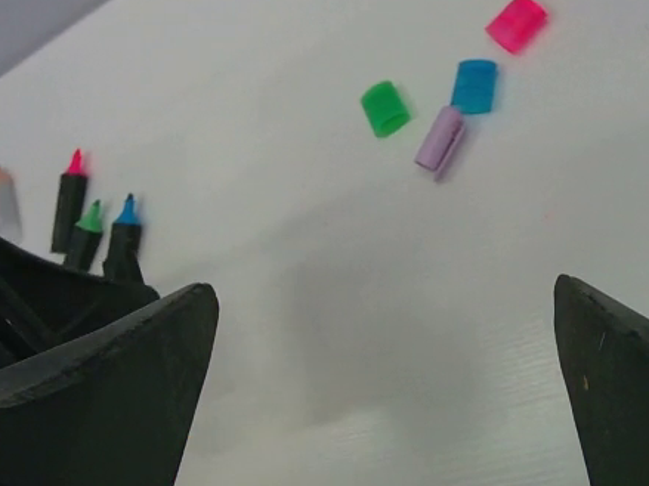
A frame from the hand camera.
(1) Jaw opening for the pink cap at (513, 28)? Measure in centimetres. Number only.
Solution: 3.2
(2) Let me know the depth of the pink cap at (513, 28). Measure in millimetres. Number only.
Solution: 352
